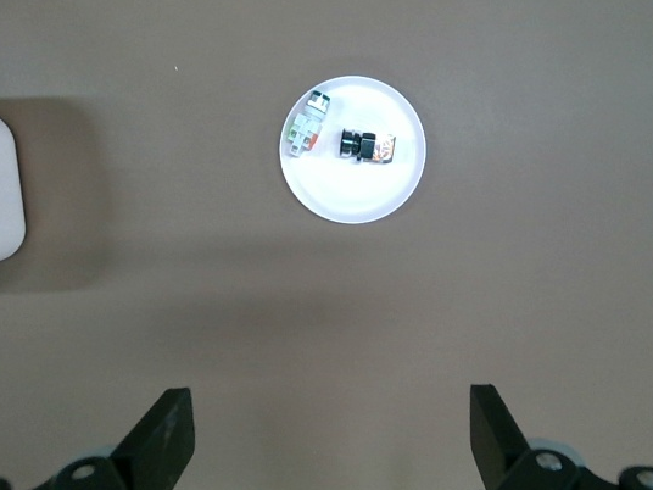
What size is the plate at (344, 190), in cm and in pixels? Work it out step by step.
Actual span: about 18.6 cm
Opposite edges: (329, 79), (375, 219)
Span in the image = sqrt((375 - 329)^2 + (219 - 79)^2) = 147 px
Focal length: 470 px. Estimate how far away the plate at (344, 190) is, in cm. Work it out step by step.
Distance from the camera = focal length * actual span / span in the image = 470 * 18.6 / 147 = 59.5 cm
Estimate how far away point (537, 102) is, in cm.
59.9
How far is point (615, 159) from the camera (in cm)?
60.6
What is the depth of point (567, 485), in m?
0.097
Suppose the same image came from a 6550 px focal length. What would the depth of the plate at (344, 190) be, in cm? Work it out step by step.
Distance from the camera = focal length * actual span / span in the image = 6550 * 18.6 / 147 = 828.8 cm
